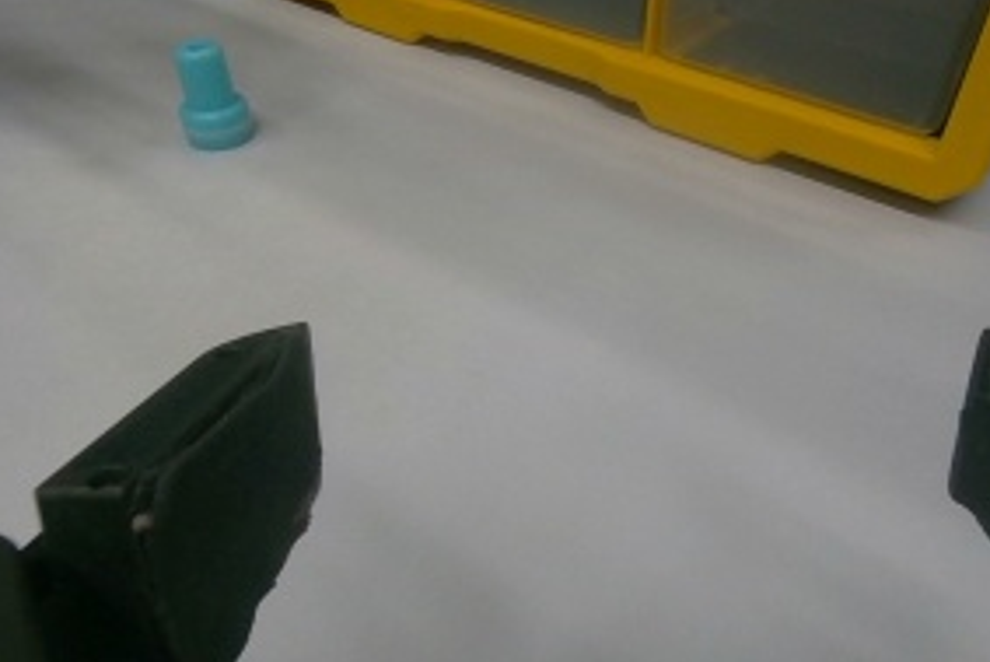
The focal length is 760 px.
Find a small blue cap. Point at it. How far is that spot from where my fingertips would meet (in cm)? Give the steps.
Where the fingertips would meet: at (618, 369), depth ~ 11.2 cm
Small blue cap: at (218, 117), depth ~ 29.3 cm
Forward = object depth - fingertip depth = 29.3 - 11.2 = 18.1 cm
Right of the fingertips ~ -14.0 cm
Down from the fingertips ~ -8.7 cm
Distance = sqrt(forward**2 + right**2 + down**2) = sqrt(18.1**2 + (-14.0)**2 + (-8.7)**2) = 24.5 cm
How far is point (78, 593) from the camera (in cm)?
6.0
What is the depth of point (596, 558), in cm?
16.8
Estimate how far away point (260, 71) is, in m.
0.35
